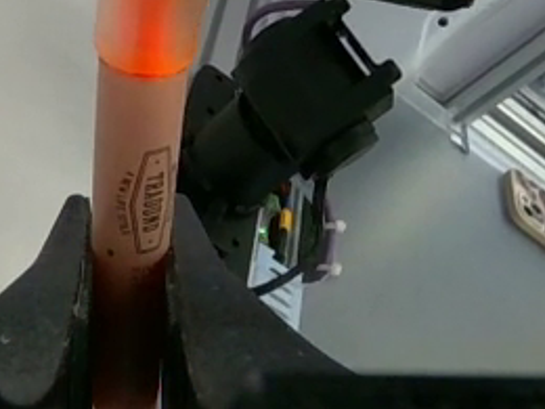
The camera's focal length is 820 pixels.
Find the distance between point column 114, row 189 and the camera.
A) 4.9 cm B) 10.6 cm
B
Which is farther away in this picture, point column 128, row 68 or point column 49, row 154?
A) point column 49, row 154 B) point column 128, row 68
A
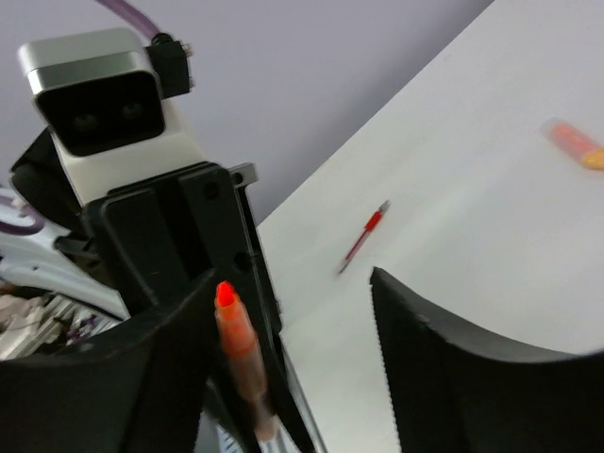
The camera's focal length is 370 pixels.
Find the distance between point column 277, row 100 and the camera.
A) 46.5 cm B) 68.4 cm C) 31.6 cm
B
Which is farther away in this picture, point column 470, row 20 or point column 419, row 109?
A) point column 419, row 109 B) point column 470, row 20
B
